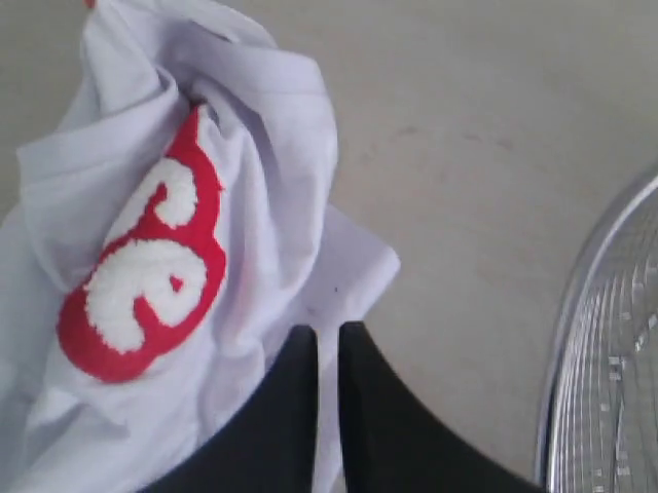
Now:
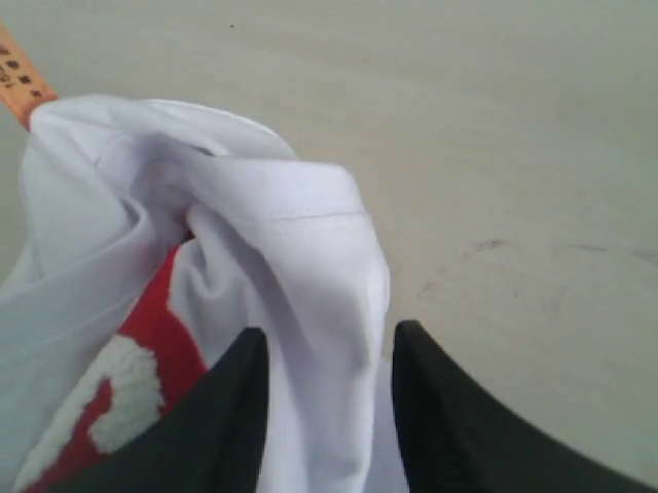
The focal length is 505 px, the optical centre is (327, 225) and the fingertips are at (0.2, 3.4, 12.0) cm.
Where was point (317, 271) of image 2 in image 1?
[295, 130]
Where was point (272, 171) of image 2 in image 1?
[270, 57]
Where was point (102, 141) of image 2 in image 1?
[140, 21]
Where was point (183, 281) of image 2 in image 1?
[205, 128]
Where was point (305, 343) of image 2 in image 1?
[282, 181]
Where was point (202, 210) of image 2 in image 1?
[209, 82]
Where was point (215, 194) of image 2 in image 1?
[226, 71]
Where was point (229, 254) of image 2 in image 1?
[235, 114]
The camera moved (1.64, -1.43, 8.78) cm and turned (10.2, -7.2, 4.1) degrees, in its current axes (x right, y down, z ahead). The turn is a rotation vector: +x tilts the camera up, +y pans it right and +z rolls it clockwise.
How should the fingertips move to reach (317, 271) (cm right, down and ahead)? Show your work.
Match in image 1: (295, 130)
Lens distortion: small
Without the rotation = (295, 130) rotated by (-10.2, 7.2, -4.1) degrees = (355, 221)
Parallax in y = 221 - 271 = -50 px
Pixels from centre = 221 - 225 = -4 px
Depth = (focal length × move down - pixels from centre × move ahead) / parallax = (505 × (-1.43) - (-4) × 8.78) / (-50) = (-722.15 - (-35.12)) / (-50) = -687.03 / (-50) = 13.7 cm
Right of the camera = (x - centre x) × depth / focal length = (317 - 327) × 13.7 / 505 = -0.3 cm
Down from the camera = (y - centre y) × depth / focal length = (271 - 225) × 13.7 / 505 = 1.2 cm
Offset = (right, down, depth) - fingertips = (-0.3, 1.2, 13.7) - (0.2, 3.4, 12.0) = (-0.5, -2.2, 1.7) cm
Is that point where the fingertips would close? no
